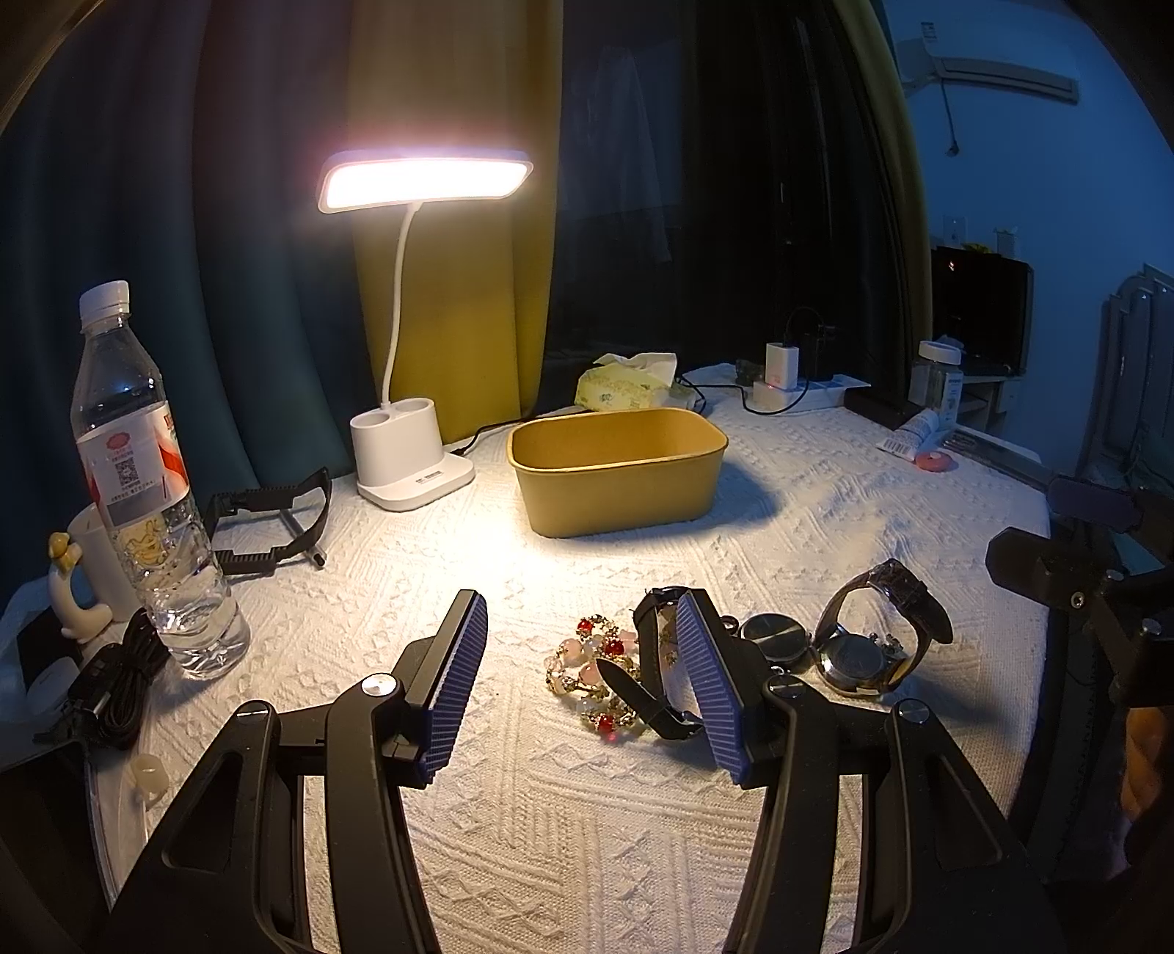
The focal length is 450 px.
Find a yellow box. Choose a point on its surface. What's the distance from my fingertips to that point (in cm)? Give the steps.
Where the fingertips would meet: at (580, 598), depth: about 13.1 cm
Yellow box: at (617, 470), depth: about 29.7 cm
Ahead = object depth - fingertip depth = 29.7 - 13.1 = 16.6 cm
Right of the fingertips: about 2.4 cm
Down from the fingertips: about -4.1 cm
Total distance = sqrt(ahead^2 + right^2 + down^2) = sqrt(16.6^2 + 2.4^2 + (-4.1)^2) = 17.3 cm
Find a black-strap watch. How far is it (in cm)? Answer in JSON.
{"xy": [650, 672], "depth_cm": 17.9}
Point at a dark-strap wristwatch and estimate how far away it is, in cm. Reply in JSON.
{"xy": [877, 632], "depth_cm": 20.5}
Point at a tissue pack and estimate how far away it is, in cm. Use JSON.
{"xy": [632, 382], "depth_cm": 49.7}
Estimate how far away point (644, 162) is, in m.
0.79
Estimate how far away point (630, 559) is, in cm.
29.7
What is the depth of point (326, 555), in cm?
30.7
